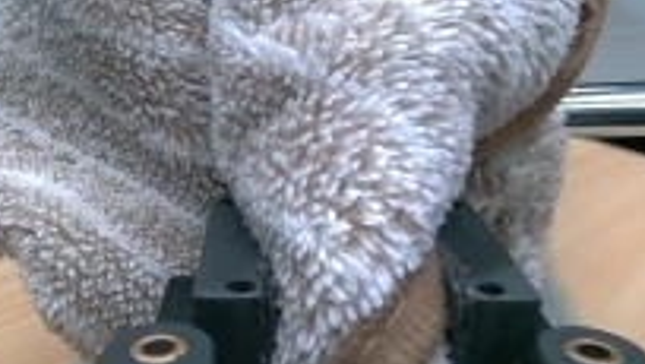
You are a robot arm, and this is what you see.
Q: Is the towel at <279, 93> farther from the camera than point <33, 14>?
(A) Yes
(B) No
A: B
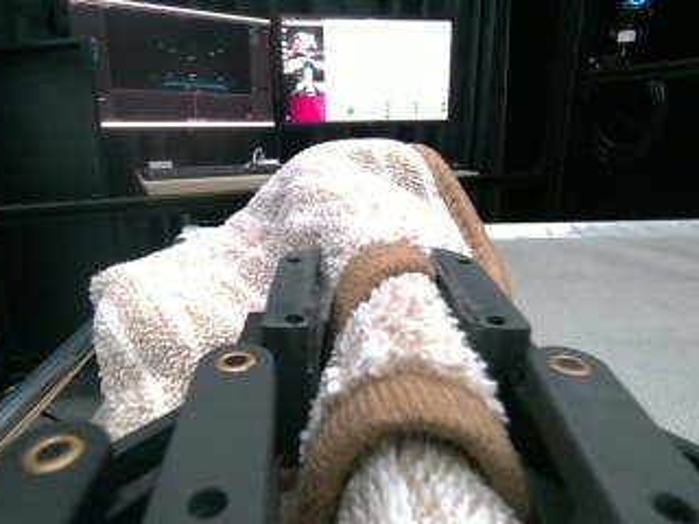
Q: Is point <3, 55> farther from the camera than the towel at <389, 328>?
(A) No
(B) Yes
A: B
